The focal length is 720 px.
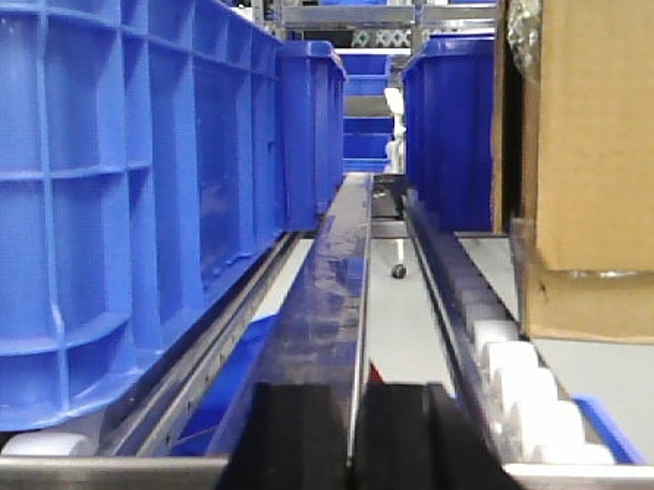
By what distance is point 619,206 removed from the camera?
310 millimetres

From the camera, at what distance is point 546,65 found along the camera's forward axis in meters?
0.306

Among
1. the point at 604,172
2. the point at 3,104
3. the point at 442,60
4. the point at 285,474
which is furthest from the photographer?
the point at 442,60

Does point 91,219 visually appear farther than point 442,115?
No

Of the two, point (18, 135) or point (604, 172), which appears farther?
point (604, 172)

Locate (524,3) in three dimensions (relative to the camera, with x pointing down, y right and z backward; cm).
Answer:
(-10.7, 8.7, -32.1)

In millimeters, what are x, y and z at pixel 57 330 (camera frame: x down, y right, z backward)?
(28, -87, -239)

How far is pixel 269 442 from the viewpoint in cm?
9.3

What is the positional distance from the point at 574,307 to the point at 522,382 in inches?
2.45

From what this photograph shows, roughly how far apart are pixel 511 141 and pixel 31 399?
0.241 meters

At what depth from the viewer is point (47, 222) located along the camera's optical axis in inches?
9.17

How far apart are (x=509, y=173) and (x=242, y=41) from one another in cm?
21.3

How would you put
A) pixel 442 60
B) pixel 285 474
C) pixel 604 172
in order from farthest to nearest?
pixel 442 60 → pixel 604 172 → pixel 285 474

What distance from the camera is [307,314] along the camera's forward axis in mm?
347

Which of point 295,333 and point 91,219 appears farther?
point 295,333

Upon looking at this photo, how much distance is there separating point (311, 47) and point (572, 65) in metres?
0.376

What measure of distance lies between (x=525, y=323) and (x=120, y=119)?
0.650ft

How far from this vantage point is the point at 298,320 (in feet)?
1.114

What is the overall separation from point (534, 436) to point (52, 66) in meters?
0.195

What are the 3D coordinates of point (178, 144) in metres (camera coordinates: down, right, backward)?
(-0.047, -0.069, -0.339)

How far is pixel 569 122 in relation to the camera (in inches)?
12.13

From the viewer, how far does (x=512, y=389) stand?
0.279 meters

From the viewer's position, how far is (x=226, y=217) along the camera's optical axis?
454 millimetres
